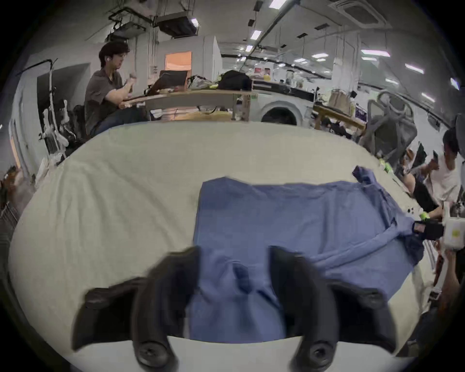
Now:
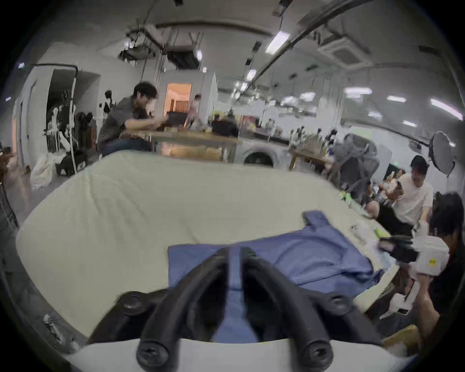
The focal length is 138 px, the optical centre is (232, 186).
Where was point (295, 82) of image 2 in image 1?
[305, 42]
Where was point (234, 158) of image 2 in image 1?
[249, 113]
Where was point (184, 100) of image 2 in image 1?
[186, 69]
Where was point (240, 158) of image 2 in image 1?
[256, 117]
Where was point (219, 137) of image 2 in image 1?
[227, 91]
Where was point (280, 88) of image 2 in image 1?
[289, 48]
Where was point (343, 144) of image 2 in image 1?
[378, 103]
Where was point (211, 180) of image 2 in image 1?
[219, 140]
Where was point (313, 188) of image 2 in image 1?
[352, 152]
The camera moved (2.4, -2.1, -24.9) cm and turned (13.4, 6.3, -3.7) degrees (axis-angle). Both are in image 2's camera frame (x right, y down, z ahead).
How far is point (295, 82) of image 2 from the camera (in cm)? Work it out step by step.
Match in image 1: (305, 42)
Lens distortion: too large to triangulate
Estimated depth ≈ 631.9 cm
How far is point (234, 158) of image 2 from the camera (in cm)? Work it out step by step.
Match in image 1: (249, 113)
Lens distortion: too large to triangulate
Estimated depth ≈ 144.2 cm
